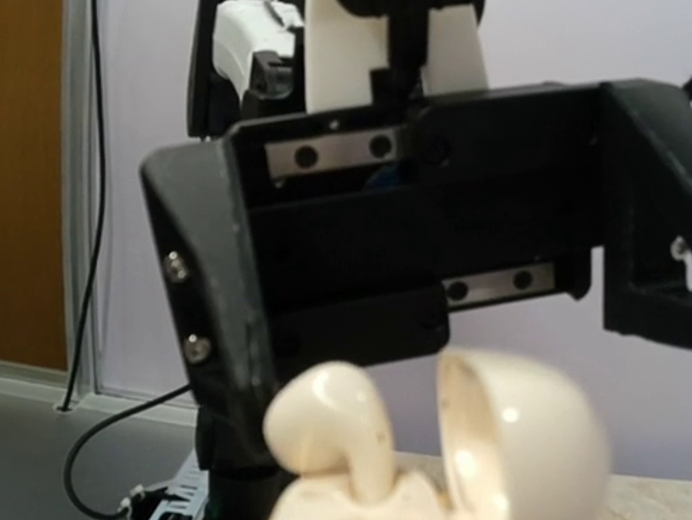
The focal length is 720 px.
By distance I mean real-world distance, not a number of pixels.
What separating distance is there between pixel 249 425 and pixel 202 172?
70 millimetres

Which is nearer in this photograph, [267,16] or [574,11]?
[267,16]

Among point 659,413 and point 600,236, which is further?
point 659,413

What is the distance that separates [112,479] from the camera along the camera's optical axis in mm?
662

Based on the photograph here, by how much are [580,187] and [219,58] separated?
14.62 inches

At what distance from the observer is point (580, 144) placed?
0.596 ft

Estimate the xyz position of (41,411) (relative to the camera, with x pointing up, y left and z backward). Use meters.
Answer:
(-0.170, 0.348, -0.771)

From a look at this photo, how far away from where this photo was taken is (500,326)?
76.4 cm

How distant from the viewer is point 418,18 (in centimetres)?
17.7

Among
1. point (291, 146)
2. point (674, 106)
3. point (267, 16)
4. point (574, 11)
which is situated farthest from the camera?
point (574, 11)

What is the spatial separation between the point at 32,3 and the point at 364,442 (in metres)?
1.271

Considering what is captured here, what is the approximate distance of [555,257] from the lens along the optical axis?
8.14 inches

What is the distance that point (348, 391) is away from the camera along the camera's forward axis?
0.336 feet

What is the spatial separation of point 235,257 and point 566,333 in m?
0.677

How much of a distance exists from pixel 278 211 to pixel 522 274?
0.075 meters

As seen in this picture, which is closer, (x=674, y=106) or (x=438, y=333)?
(x=674, y=106)

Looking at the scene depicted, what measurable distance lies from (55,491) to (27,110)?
804 mm

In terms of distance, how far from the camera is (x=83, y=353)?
32.17 inches

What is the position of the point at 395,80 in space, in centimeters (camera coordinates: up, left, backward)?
(4.9, -1.3, -19.1)

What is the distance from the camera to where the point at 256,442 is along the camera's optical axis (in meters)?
0.110

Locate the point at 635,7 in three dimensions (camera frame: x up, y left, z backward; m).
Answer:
(0.252, -0.286, -0.664)

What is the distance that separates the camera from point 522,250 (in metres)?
0.200

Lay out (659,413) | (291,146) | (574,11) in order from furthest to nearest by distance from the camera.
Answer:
1. (659,413)
2. (574,11)
3. (291,146)
